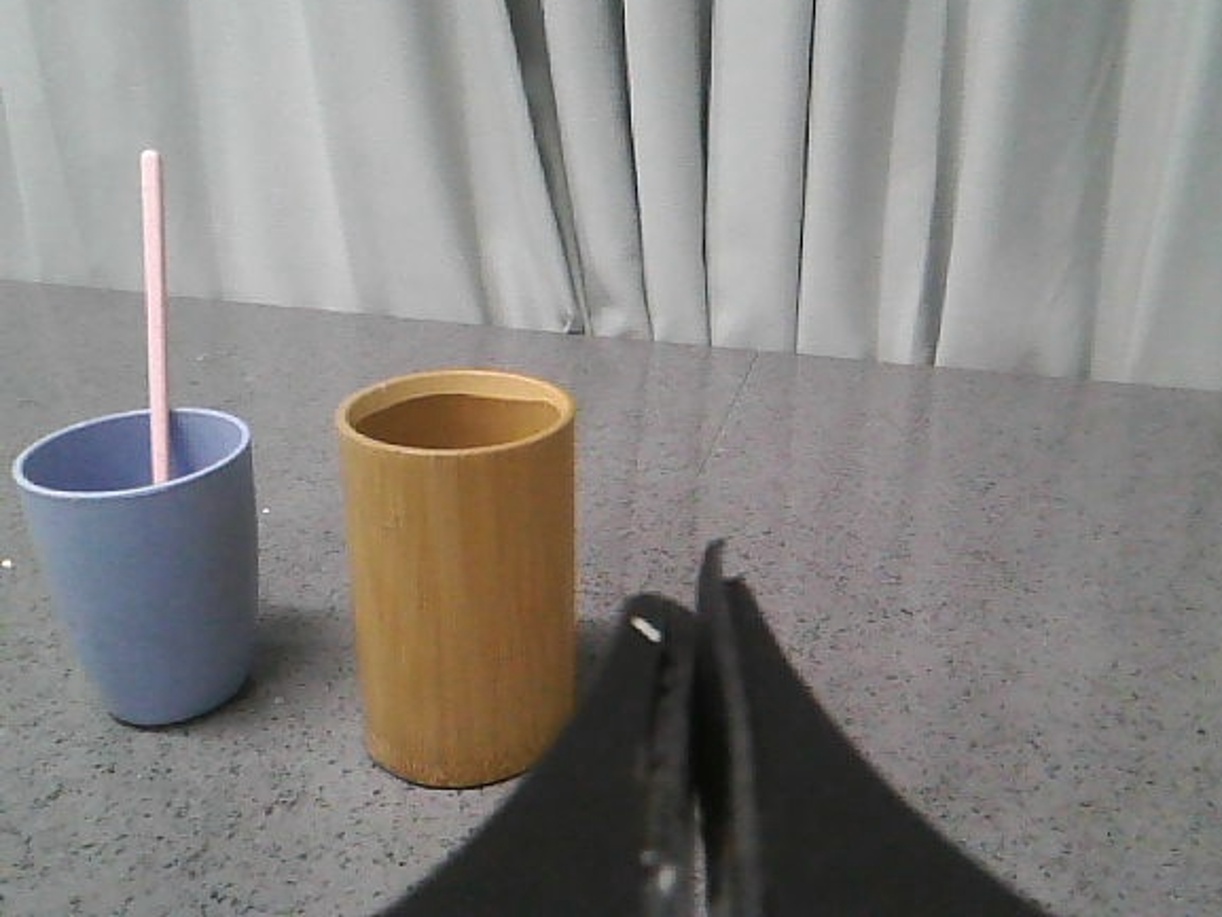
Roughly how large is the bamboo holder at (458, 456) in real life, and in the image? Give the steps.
Physical span ≈ 15.1 cm
Opposite edges: (456, 371), (456, 784)
Span in the image = 784 - 371 = 413 px
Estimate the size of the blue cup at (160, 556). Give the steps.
Physical span ≈ 12.2 cm
Opposite edges: (119, 413), (206, 710)
Span in the image = √((206 - 119)² + (710 - 413)²) = 309 px
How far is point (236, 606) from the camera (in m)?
0.40
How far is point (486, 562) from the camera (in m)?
0.35
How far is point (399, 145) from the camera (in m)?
0.85
